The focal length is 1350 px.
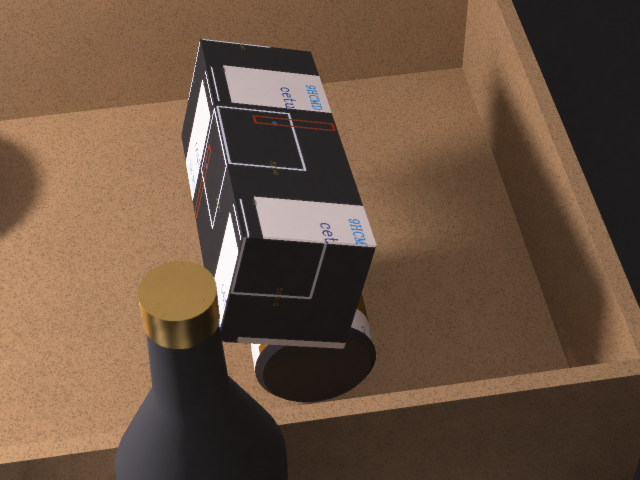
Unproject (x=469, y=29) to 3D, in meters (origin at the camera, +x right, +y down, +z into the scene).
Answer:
(0.112, -0.158, 1.013)

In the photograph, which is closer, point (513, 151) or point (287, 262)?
point (287, 262)

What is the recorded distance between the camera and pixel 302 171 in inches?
29.45

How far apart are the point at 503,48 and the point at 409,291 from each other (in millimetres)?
179

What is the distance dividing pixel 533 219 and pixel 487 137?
0.12 meters

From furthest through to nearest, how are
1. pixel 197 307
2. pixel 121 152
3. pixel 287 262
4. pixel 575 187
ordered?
pixel 121 152 > pixel 575 187 > pixel 287 262 > pixel 197 307

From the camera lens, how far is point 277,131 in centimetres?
77.6

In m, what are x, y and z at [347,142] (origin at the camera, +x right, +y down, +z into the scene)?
(0.020, -0.072, 0.998)

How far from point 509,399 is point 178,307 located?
25.6cm

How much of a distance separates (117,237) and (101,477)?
0.889ft

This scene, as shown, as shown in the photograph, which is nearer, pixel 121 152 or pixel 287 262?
pixel 287 262

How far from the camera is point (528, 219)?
2.985 ft

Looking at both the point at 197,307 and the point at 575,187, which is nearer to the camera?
the point at 197,307

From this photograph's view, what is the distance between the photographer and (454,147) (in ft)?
3.26

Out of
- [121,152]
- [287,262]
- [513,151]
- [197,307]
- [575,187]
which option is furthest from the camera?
[121,152]

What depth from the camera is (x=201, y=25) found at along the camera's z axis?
983 millimetres

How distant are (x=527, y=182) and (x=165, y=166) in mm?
265

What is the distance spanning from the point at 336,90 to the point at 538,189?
22.3 centimetres

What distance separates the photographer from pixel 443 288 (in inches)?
35.48

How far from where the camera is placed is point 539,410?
71.7cm

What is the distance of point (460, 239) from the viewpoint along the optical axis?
3.054 ft

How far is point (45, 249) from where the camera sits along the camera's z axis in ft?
3.05

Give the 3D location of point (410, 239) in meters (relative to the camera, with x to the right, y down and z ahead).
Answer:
(0.063, 0.000, 0.931)
